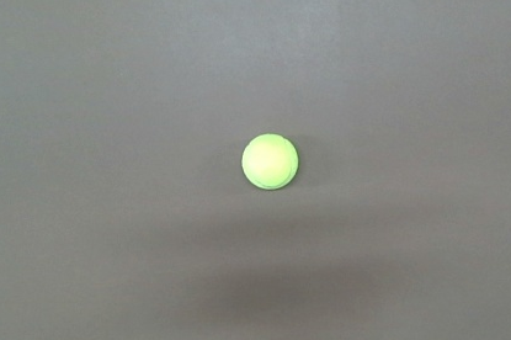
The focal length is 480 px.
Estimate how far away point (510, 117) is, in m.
0.586
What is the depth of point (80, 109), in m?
0.583
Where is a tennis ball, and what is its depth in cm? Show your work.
Position in the image: (269, 161)
Edge pixels: (241, 161), (298, 161)
Span in pixels = 298 - 241 = 57 px
Real span ≈ 6.6 cm
Distance from the camera = focal length * real span / span in pixels = 480 * 6.6 / 57 = 55.6 cm
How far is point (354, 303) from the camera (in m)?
0.630
